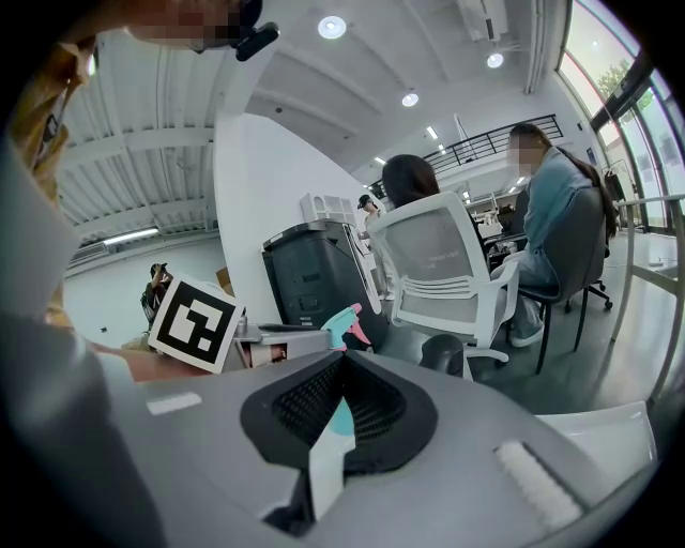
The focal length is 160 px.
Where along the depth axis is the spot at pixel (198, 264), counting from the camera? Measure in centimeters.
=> Around 305.3 cm.
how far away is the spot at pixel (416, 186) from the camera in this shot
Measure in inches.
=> I'd say 19.0 in.
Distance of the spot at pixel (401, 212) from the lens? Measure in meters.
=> About 0.498 m.
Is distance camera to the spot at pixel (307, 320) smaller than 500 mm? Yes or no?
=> no
